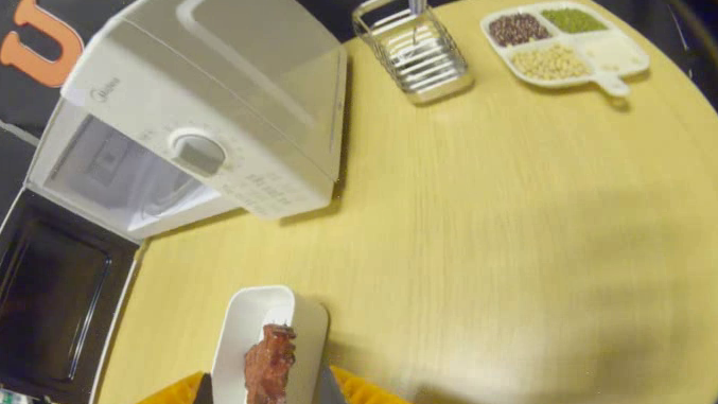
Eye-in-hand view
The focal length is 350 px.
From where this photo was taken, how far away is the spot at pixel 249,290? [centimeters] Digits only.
23.9
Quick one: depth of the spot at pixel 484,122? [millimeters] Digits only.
271
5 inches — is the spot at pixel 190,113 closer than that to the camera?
no
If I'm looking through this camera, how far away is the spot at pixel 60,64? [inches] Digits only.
19.9
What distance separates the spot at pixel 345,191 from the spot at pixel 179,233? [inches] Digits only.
11.6
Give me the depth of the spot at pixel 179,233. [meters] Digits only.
0.454
